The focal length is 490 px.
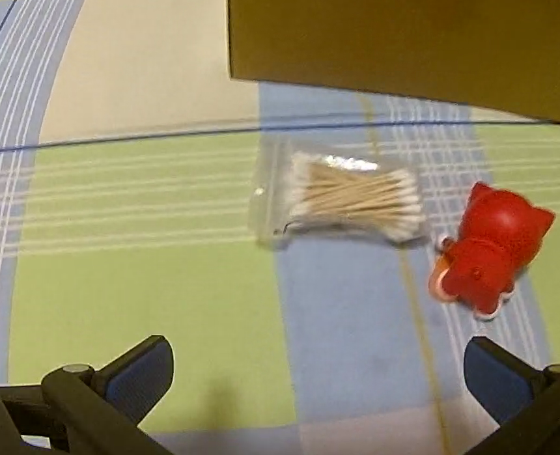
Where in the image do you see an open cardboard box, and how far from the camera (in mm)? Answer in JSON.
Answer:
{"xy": [436, 19], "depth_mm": 245}

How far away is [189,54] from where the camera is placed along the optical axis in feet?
1.044

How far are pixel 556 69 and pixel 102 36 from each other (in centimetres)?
31.7

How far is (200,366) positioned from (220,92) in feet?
0.565

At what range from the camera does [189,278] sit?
0.805 feet

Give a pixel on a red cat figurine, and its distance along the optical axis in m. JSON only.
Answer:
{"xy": [489, 254], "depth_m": 0.225}

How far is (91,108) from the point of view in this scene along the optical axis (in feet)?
0.961

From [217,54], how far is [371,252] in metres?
0.173

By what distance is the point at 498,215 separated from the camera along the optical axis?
228mm

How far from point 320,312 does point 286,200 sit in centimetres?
6.0

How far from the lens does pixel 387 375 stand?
226mm

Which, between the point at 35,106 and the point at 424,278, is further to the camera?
the point at 35,106

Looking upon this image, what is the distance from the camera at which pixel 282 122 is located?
295 mm

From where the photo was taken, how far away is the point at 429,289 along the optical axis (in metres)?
0.248

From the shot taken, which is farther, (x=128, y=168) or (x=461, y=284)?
(x=128, y=168)

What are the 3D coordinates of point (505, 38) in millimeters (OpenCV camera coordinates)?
(132, -113, 250)

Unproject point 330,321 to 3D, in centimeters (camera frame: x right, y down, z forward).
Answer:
(2.5, 4.7, 23.8)

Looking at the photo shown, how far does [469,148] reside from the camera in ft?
0.971

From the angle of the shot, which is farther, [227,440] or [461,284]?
[461,284]
